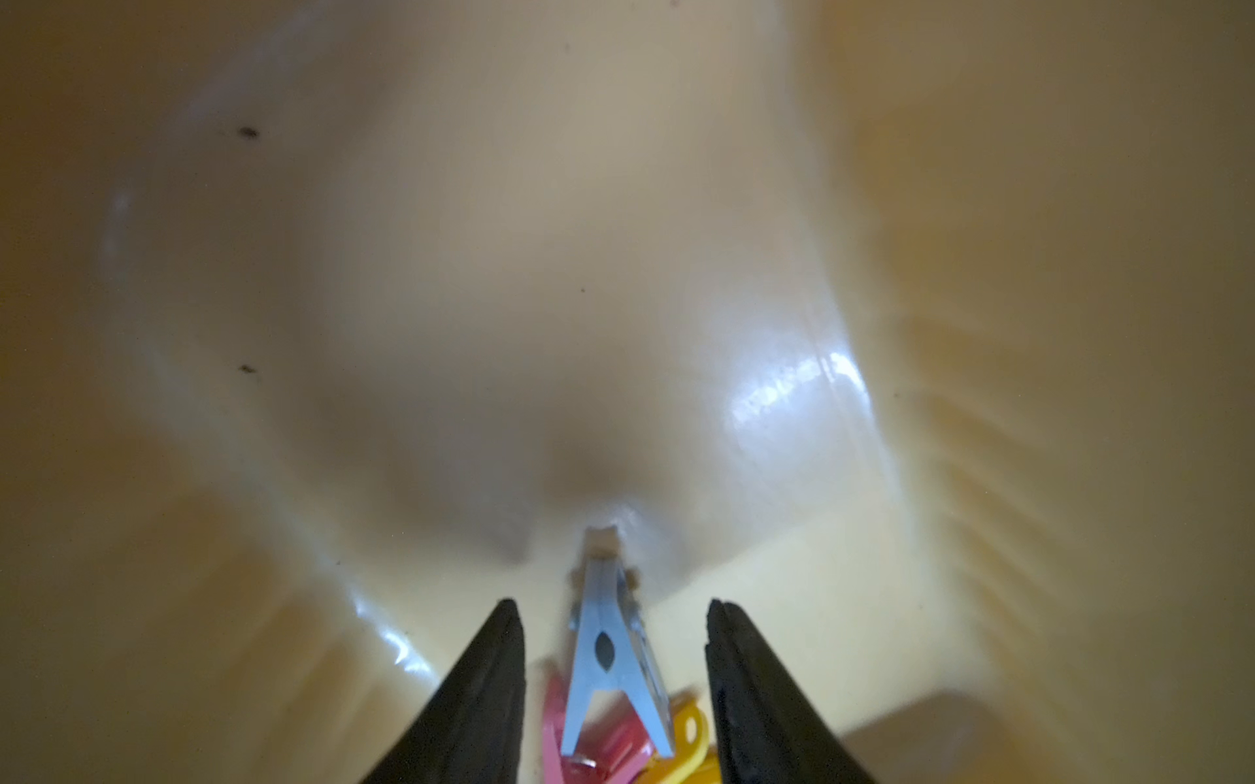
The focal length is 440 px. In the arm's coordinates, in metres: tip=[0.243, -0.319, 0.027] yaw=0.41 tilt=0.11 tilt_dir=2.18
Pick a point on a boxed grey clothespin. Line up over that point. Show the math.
Boxed grey clothespin: pixel (606, 655)
Where the gripper would land: (624, 603)
Error right in the image ≈ -0.005 m
Error up in the image ≈ -0.013 m
Image right, in the arm's axes = (cos(yaw), sin(yaw)) = (cos(0.41), sin(0.41)) = (0.917, 0.399)
Image up, in the arm's axes = (-sin(yaw), cos(yaw)) = (-0.399, 0.917)
Move = error right × image right + error up × image up = -0.005 × (0.917, 0.399) + (-0.013) × (-0.399, 0.917) = (0.001, -0.014) m
Target = tip + move = (0.243, -0.319) + (0.001, -0.014) = (0.244, -0.333) m
Length of the move = √(0.001² + (-0.014)²) = 0.014 m
Lined up before moving (within 0.02 m)? 0.014 < 0.02, so yes
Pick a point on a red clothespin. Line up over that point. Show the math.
Red clothespin: pixel (597, 750)
Where the gripper would land: (624, 603)
Error right in the image ≈ -0.008 m
Error up in the image ≈ -0.052 m
Image right, in the arm's axes = (cos(yaw), sin(yaw)) = (cos(0.41), sin(0.41)) = (0.917, 0.399)
Image up, in the arm's axes = (-sin(yaw), cos(yaw)) = (-0.399, 0.917)
Move = error right × image right + error up × image up = -0.008 × (0.917, 0.399) + (-0.052) × (-0.399, 0.917) = (0.013, -0.051) m
Target = tip + move = (0.243, -0.319) + (0.013, -0.051) = (0.256, -0.370) m
Length of the move = √(0.013² + (-0.051)²) = 0.053 m
Lined up before moving (within 0.02 m)? 0.053 ≥ 0.02, so no
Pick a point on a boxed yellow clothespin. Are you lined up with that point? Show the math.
Boxed yellow clothespin: pixel (687, 737)
Where the gripper would land: (624, 603)
Error right in the image ≈ 0.016 m
Error up in the image ≈ -0.045 m
Image right, in the arm's axes = (cos(yaw), sin(yaw)) = (cos(0.41), sin(0.41)) = (0.917, 0.399)
Image up, in the arm's axes = (-sin(yaw), cos(yaw)) = (-0.399, 0.917)
Move = error right × image right + error up × image up = 0.016 × (0.917, 0.399) + (-0.045) × (-0.399, 0.917) = (0.033, -0.035) m
Target = tip + move = (0.243, -0.319) + (0.033, -0.035) = (0.276, -0.354) m
Length of the move = √(0.033² + (-0.035)²) = 0.048 m
Lined up (within 0.02 m)? 0.048 ≥ 0.02, so no
